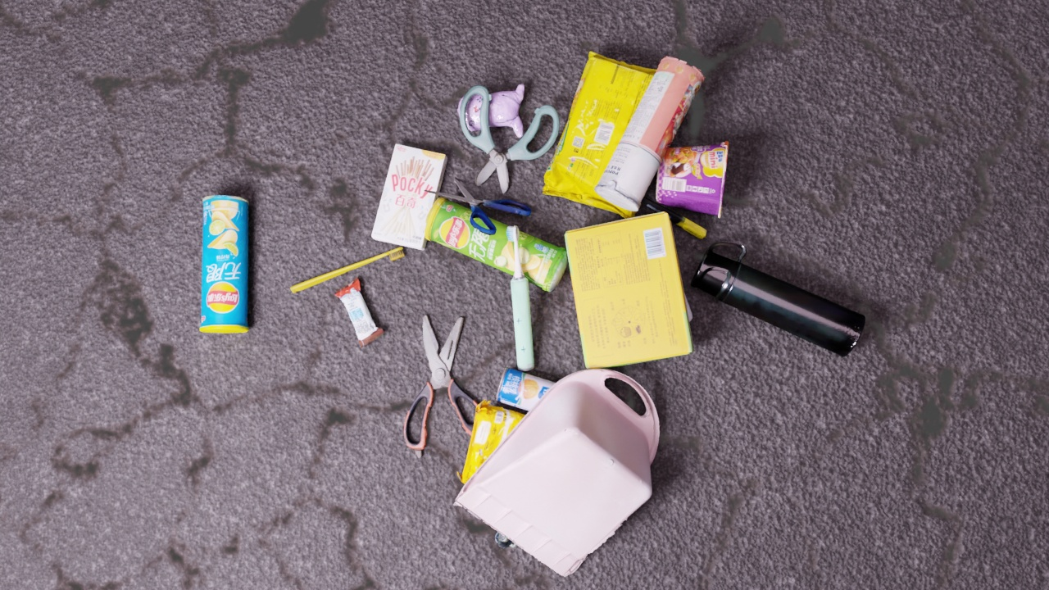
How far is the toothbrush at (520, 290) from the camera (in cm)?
111.5
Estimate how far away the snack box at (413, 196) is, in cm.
119.4
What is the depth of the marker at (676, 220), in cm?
113.8
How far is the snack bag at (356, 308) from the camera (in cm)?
117.8
